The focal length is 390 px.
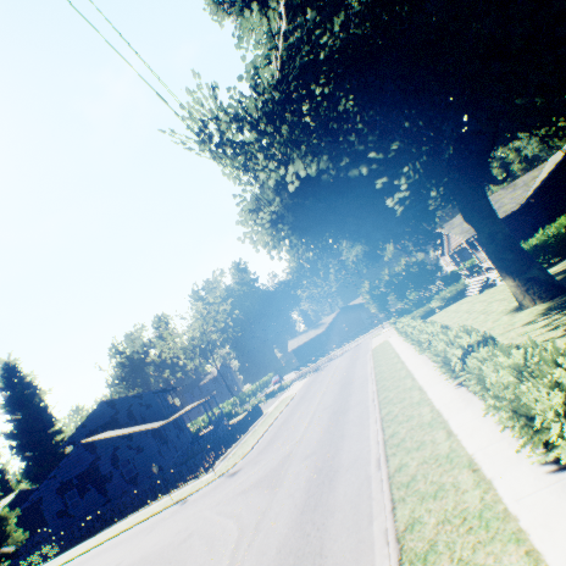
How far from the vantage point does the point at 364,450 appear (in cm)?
1289

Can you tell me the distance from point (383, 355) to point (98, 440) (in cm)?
2526

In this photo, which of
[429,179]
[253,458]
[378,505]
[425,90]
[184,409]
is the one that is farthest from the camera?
[184,409]

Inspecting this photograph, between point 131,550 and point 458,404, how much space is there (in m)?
15.6

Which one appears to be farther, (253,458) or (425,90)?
(253,458)

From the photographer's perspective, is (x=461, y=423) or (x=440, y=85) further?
(x=440, y=85)

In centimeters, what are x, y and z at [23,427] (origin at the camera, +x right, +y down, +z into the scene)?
(-3759, 2095, 5301)

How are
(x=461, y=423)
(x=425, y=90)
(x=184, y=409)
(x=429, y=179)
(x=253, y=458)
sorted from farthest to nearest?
1. (x=184, y=409)
2. (x=253, y=458)
3. (x=429, y=179)
4. (x=425, y=90)
5. (x=461, y=423)

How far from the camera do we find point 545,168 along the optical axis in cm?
3353

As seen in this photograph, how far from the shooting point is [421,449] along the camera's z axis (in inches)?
404

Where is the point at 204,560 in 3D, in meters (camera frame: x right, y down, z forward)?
(-2.37, 8.26, 11.15)

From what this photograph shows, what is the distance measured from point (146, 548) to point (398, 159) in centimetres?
1966

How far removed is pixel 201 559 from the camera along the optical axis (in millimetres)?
11352

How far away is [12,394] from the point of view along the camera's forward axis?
176ft

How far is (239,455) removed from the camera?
2405 cm

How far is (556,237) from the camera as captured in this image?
27877mm

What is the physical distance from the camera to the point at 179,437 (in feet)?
145

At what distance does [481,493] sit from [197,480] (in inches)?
841

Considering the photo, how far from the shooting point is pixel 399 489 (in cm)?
881

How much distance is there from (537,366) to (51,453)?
211 ft

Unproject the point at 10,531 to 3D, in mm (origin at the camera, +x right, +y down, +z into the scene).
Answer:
(-23272, 21168, 30822)

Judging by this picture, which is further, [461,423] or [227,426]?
[227,426]

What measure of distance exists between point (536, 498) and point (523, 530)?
28.6 inches
